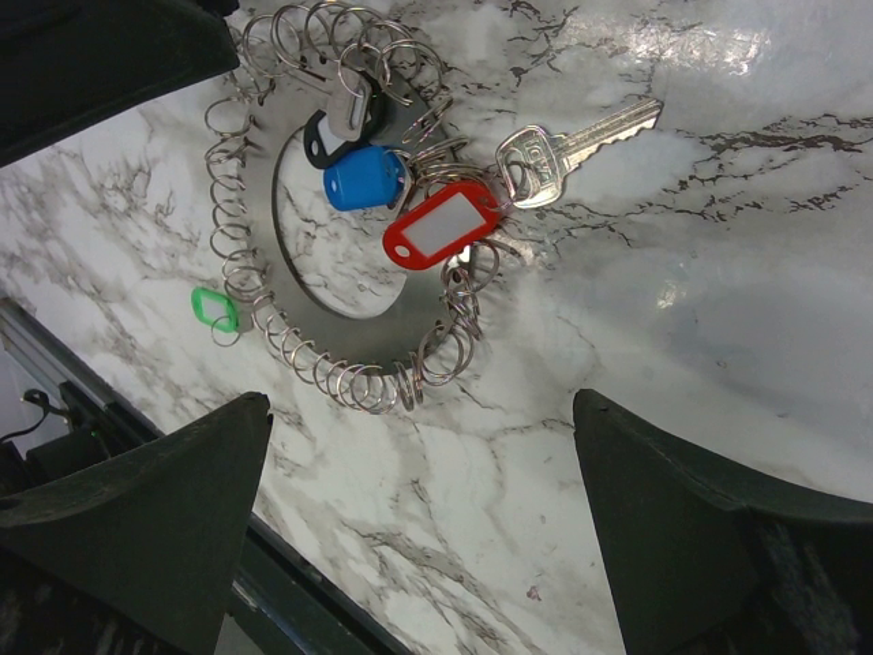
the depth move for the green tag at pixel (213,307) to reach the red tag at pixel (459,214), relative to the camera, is closer
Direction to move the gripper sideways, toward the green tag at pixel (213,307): left.
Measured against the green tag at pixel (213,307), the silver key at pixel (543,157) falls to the right in the image.
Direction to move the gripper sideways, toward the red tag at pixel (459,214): right.
